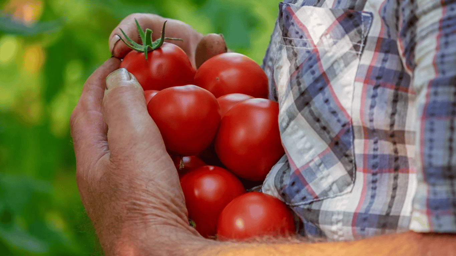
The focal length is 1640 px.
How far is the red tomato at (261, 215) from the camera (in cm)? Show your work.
Opposite edges: (217, 223), (293, 217)
Real span ≈ 5.6 cm
Span in pixels = √((293 - 217)² + (223 - 217)²) = 76 px
Depth = focal length · real span / span in pixels = 1640 · 5.6 / 76 = 120.8 cm
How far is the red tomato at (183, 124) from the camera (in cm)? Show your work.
Opposite edges: (148, 112), (220, 112)
Real span ≈ 5.4 cm
Span in pixels = 220 - 148 = 72 px
Depth = focal length · real span / span in pixels = 1640 · 5.4 / 72 = 123.0 cm
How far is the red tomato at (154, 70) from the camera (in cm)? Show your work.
Opposite edges: (119, 67), (186, 54)
Real span ≈ 5.4 cm
Span in pixels = √((186 - 119)² + (67 - 54)²) = 68 px
Depth = focal length · real span / span in pixels = 1640 · 5.4 / 68 = 130.2 cm
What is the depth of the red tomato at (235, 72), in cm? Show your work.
Opposite edges: (194, 76), (267, 77)
Real span ≈ 5.8 cm
Span in pixels = √((267 - 194)² + (77 - 76)²) = 73 px
Depth = focal length · real span / span in pixels = 1640 · 5.8 / 73 = 130.3 cm
